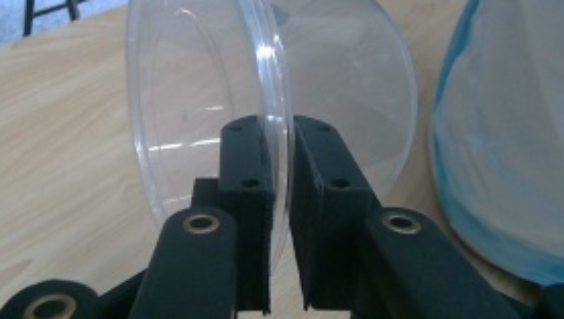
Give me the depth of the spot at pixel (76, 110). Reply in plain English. Roughly 31.6 centimetres.
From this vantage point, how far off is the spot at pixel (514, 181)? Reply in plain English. The depth is 23.8 centimetres.
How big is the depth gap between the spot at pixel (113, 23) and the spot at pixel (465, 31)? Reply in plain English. Close to 10.9 centimetres.
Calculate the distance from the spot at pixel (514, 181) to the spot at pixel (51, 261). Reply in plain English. They're about 25.2 centimetres apart.
